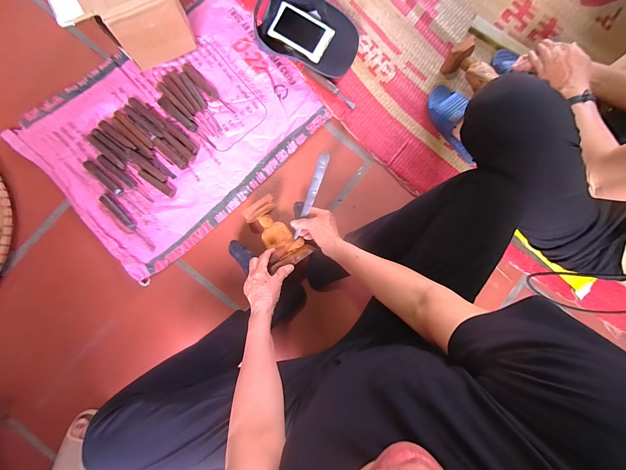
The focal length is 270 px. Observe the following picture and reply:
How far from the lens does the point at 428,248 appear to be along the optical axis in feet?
1.50

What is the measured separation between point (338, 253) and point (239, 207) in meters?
0.31

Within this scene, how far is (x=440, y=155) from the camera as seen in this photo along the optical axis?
73.8 centimetres

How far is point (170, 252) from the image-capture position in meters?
0.67

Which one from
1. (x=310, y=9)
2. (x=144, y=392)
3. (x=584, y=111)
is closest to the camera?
(x=144, y=392)

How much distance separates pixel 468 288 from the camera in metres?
0.45

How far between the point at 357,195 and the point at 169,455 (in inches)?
24.45

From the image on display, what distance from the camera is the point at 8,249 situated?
60.1 cm

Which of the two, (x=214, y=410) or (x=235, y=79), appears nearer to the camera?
(x=214, y=410)

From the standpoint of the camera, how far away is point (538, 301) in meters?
0.26

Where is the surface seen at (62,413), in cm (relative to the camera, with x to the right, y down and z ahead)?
(-54.0, 38.4, 59.1)

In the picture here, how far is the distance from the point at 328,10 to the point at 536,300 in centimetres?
77.0

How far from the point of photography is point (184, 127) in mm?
691

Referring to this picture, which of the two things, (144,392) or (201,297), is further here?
(201,297)

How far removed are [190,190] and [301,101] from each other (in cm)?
36.6

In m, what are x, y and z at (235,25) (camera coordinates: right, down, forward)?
(-0.204, -0.549, 0.718)

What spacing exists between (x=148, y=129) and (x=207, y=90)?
0.17m

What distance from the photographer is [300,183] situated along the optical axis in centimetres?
72.1

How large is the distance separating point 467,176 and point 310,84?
48.6 cm

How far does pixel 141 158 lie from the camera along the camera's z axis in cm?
68.0

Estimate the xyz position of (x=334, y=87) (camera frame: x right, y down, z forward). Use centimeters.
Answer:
(5.5, -38.3, 71.2)

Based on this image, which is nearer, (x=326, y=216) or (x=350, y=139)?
(x=326, y=216)

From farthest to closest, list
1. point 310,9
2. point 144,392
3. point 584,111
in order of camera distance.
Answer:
point 310,9
point 584,111
point 144,392
